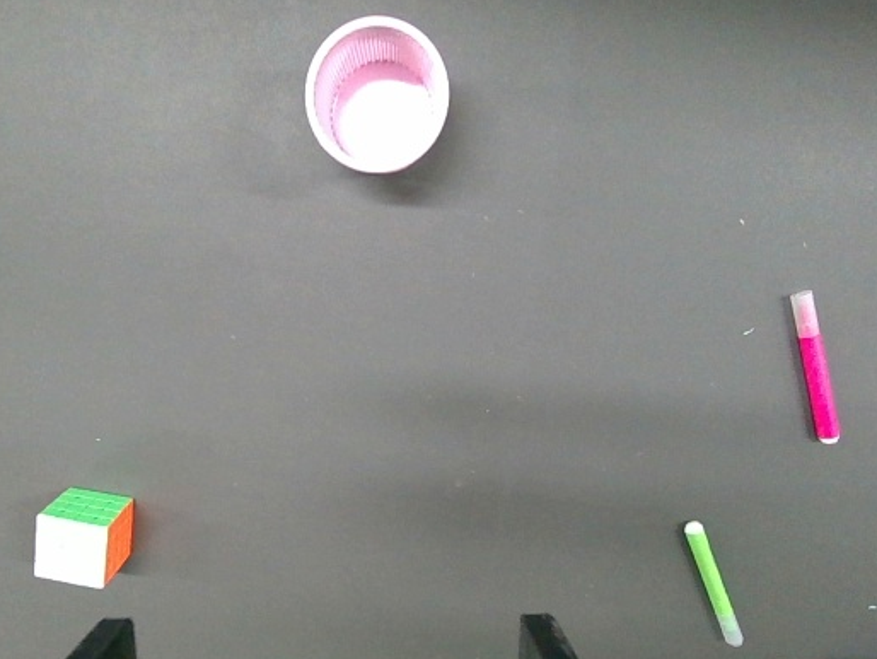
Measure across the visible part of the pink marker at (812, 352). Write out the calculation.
Real span ≈ 12.9 cm
Edges: (801, 293), (830, 442)
Span in the image = sqrt((830 - 801)^2 + (442 - 293)^2) = 152 px
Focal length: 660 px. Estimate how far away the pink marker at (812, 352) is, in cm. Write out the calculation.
Distance = focal length * real span / span in the image = 660 * 12.9 / 152 = 56.0 cm
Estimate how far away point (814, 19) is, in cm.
47.0
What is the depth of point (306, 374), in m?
0.564
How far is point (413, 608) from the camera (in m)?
0.624
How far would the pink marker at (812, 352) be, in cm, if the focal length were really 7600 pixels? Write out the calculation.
Distance = focal length * real span / span in the image = 7600 * 12.9 / 152 = 645.0 cm
